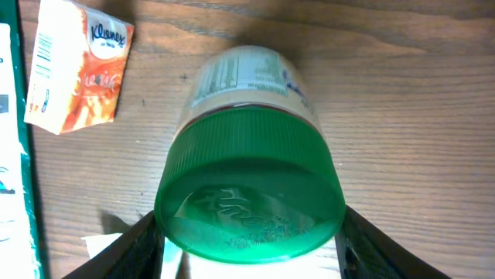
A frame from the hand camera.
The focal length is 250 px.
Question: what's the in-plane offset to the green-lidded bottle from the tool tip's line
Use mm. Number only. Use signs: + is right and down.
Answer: [2, -18]

